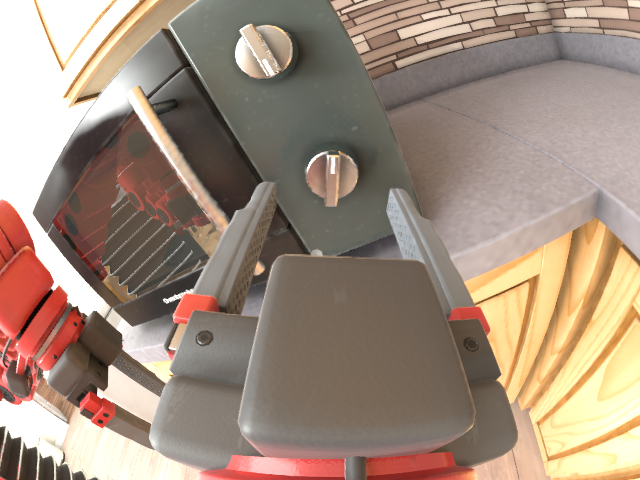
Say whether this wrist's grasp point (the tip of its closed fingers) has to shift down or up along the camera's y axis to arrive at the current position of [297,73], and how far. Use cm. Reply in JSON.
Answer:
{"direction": "up", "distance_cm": 8.8}

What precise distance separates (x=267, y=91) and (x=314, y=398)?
0.19 metres

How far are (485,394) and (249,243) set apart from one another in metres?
0.10

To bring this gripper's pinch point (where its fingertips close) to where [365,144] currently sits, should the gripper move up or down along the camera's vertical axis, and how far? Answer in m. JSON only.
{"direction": "up", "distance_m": 0.044}

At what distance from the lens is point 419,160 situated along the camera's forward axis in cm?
35.7

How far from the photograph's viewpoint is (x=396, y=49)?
0.58m

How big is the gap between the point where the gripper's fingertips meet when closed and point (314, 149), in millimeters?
44

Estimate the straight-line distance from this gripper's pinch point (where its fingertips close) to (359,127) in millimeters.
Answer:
61

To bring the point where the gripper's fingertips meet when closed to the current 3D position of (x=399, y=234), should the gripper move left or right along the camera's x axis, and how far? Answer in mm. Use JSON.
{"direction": "right", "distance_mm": 34}

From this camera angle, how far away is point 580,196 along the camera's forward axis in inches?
6.34

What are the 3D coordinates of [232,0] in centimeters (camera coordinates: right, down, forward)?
(-6.1, -16.7, 12.5)

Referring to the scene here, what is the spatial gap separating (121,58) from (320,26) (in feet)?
2.10

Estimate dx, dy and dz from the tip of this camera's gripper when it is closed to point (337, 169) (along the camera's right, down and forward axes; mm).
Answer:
(3, -18, 2)

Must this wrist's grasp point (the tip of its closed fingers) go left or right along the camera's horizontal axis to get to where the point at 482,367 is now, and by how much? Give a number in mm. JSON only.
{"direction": "right", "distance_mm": 32}

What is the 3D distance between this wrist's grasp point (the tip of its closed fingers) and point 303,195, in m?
0.05

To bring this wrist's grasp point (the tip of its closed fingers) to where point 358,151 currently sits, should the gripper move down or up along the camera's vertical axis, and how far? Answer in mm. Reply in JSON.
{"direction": "up", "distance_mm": 39}

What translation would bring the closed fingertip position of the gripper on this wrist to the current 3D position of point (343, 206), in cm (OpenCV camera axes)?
(1.2, 0.0, 5.4)

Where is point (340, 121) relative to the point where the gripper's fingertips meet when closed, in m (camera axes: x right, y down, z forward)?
(0.007, -0.058, 0.013)

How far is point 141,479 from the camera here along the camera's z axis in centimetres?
90.6

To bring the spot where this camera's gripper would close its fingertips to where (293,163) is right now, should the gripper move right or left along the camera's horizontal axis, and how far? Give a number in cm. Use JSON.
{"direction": "left", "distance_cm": 2.9}
